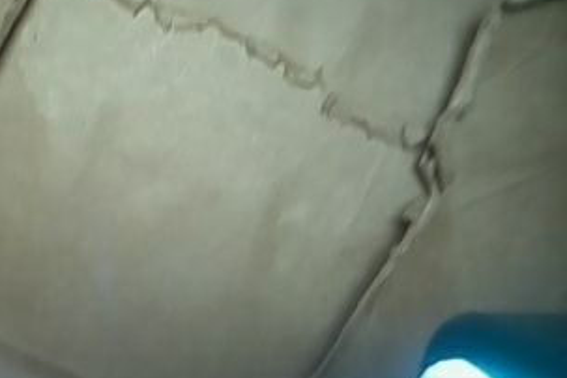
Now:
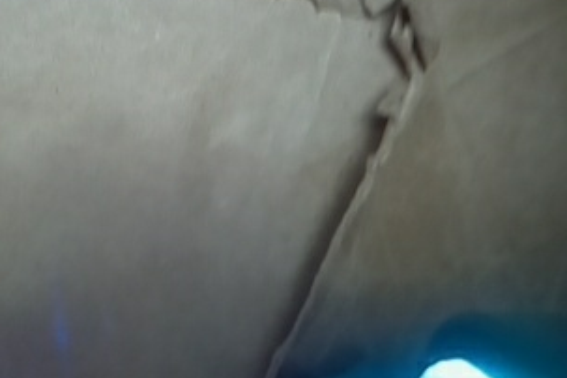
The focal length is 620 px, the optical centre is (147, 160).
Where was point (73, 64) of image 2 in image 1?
[192, 149]
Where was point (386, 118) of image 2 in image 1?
[409, 222]
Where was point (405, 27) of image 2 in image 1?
[430, 159]
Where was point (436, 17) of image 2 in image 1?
[454, 156]
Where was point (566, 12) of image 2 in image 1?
[553, 165]
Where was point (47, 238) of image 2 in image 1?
[152, 269]
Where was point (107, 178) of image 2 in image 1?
[202, 233]
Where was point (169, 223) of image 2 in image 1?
[241, 273]
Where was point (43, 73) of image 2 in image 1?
[170, 152]
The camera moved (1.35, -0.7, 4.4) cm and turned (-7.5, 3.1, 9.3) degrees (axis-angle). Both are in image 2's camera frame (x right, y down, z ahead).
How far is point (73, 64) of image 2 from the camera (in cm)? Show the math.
Match in image 1: (192, 149)
Lens distortion: small
Without the rotation = (192, 149) rotated by (7.5, -3.1, -9.3) degrees = (150, 63)
Shift in x = 150 - 73 = 77 px
Pixels from centre = 150 - 147 = 3 px
Depth = (focal length · move right - pixels from centre · move ahead) / shift = (620 · 1.35 - 3 · 4.4) / 77 = (837 - 13.2) / 77 = 823.8 / 77 = 10.7 cm
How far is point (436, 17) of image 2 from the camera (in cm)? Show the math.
Match in image 1: (454, 156)
Lens distortion: too large to triangulate
Depth ≈ 11.1 cm
